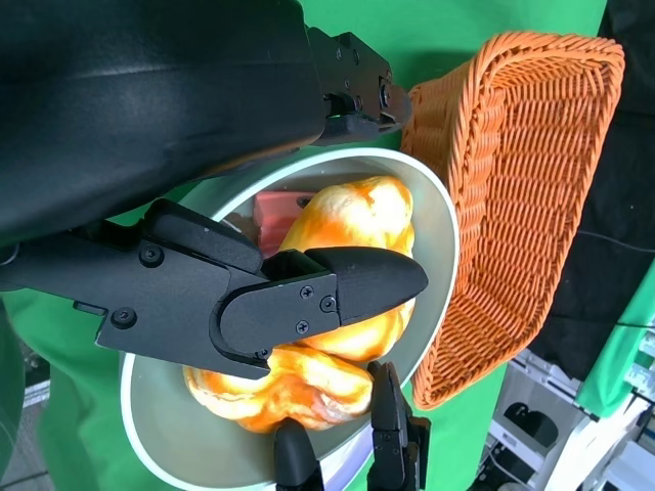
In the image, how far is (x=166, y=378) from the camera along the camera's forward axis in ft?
0.61

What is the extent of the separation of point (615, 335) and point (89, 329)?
96.9 centimetres

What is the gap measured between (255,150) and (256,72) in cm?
1.4

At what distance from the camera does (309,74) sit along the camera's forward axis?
8.1cm

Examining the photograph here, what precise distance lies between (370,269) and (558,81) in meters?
0.32

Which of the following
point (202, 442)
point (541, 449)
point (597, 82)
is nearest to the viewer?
point (202, 442)

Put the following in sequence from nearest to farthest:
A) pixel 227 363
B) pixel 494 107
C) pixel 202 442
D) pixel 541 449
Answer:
pixel 227 363, pixel 202 442, pixel 494 107, pixel 541 449

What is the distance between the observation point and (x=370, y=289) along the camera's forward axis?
109 mm

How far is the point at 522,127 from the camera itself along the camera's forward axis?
0.37 m

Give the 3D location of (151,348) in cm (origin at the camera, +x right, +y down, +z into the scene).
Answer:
(-4.0, 2.2, 8.7)

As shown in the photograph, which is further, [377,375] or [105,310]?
[377,375]

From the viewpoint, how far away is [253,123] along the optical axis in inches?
2.82

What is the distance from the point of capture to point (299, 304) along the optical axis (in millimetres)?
96

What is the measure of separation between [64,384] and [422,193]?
235mm

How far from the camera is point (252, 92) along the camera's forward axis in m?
0.07

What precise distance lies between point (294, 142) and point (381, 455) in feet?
0.68

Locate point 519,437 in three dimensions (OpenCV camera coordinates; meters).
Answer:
(0.580, 0.598, 1.243)

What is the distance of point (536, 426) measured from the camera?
1.78 metres

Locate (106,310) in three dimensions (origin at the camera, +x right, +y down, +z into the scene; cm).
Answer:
(-4.6, 1.3, 8.1)

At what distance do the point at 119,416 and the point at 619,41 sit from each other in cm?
90.2

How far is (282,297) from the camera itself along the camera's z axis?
0.306ft

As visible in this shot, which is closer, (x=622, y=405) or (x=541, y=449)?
(x=622, y=405)

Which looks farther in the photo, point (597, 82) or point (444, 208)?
point (597, 82)
